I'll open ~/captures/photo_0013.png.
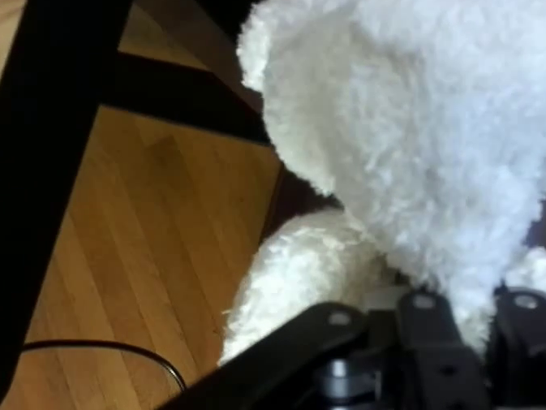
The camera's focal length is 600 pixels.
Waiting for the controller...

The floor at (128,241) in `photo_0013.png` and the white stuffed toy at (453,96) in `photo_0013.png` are 99.2 cm apart.
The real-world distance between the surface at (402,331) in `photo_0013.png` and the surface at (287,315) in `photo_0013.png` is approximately 3.7 cm.
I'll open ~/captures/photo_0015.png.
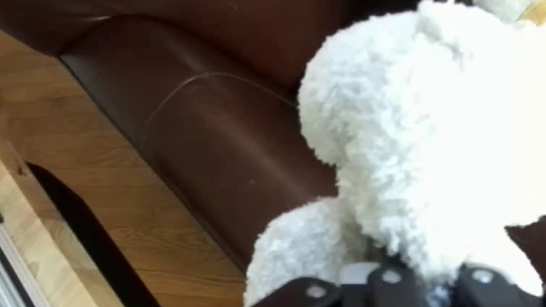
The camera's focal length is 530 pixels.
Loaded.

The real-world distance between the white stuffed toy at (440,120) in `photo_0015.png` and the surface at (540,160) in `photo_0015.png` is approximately 3.1 cm.
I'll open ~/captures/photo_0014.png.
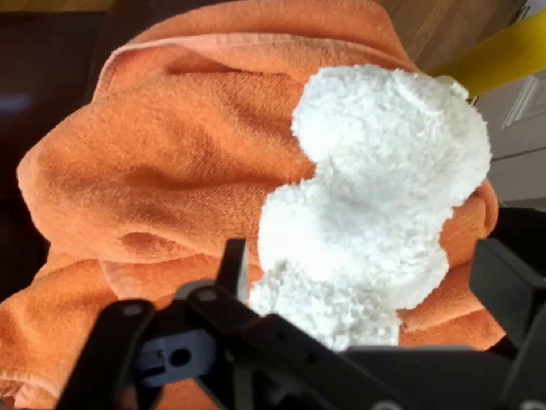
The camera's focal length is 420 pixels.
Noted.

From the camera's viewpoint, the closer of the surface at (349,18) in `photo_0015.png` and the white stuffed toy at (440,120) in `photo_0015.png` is the white stuffed toy at (440,120) in `photo_0015.png`.
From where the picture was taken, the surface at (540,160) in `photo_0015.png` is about 13.7 cm away.
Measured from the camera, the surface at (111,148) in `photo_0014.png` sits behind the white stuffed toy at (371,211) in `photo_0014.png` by 9.9 cm.
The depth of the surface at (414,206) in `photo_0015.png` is 13.2 cm.
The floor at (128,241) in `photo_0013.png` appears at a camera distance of 106.4 cm.
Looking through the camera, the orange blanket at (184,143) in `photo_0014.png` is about 27.1 cm away.
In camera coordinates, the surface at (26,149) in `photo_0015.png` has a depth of 162.6 cm.
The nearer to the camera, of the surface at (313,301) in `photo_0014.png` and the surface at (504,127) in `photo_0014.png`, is the surface at (313,301) in `photo_0014.png`.
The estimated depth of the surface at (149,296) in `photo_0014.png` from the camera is 26.3 cm.
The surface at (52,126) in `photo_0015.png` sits 160.2 cm from the camera.
